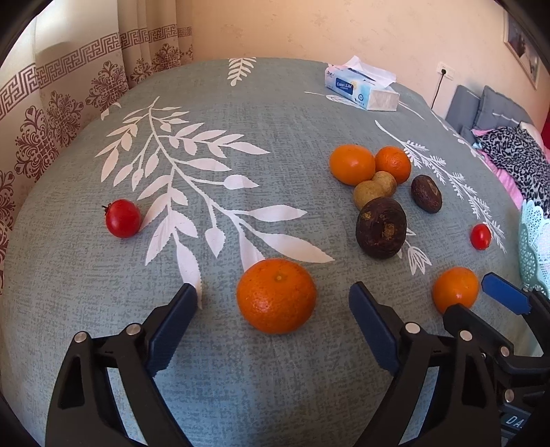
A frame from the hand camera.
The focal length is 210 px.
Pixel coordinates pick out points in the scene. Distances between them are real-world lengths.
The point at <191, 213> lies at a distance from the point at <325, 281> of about 106 millimeters.
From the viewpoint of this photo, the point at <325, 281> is 127 millimeters away.
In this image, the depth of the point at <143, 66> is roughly 365 millimeters.
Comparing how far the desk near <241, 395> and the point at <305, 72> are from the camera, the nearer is the desk near <241, 395>.
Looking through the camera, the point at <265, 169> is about 183 millimeters away.
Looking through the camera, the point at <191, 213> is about 149 millimeters away.
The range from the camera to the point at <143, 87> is 319 millimeters.
